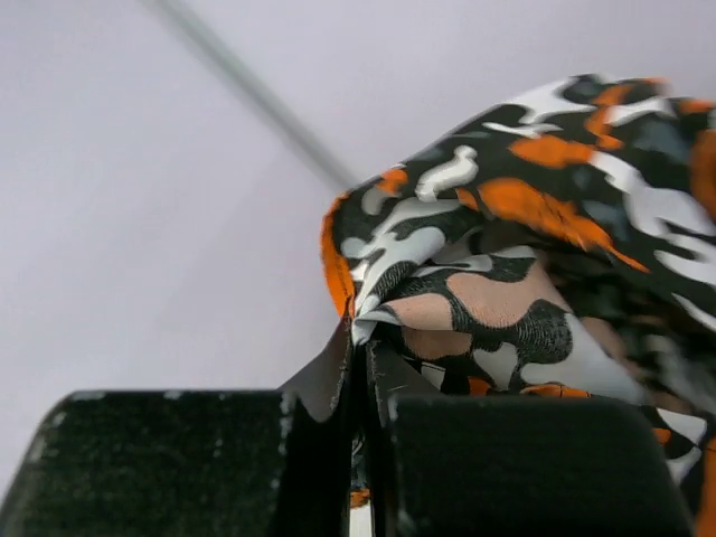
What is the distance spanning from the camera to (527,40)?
1.575 ft

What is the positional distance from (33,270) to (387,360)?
2.392 feet

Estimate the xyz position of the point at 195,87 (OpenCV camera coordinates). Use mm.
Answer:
(-294, -321, 782)

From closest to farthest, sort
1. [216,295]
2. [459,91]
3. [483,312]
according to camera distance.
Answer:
[483,312] → [459,91] → [216,295]

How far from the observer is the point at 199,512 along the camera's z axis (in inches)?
1.25

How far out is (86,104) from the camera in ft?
2.239

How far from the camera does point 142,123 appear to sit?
73.1 cm

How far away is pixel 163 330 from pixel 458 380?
2.403 feet

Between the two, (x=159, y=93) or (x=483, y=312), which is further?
(x=159, y=93)

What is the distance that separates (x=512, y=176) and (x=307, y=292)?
81.1 cm

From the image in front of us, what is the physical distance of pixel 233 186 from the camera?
830 mm

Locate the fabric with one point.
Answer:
(514, 257)

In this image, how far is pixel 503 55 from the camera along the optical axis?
0.507m

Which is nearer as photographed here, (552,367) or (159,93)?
(552,367)

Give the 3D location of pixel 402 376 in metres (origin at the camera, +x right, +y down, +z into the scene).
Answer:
(0.008, 0.021, 0.088)

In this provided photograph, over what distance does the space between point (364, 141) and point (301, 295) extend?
1.117ft

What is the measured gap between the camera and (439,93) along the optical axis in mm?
600

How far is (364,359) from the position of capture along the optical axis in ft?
0.335
